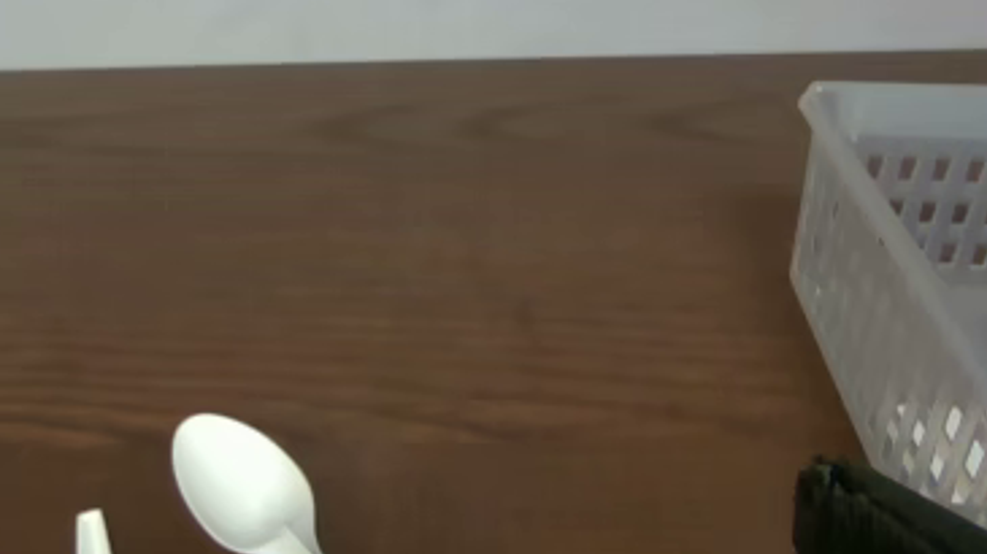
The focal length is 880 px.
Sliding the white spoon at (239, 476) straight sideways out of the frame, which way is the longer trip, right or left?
Right.
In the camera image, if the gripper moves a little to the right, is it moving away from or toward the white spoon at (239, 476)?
Away from.
